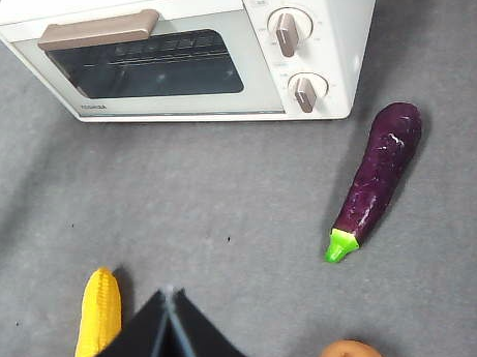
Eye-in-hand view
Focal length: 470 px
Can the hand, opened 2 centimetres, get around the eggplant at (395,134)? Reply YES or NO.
NO
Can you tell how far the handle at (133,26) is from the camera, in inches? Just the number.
16.3
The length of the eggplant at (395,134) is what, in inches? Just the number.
6.0
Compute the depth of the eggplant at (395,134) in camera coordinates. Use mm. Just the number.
426
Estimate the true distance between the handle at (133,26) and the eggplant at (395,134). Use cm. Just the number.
25.5
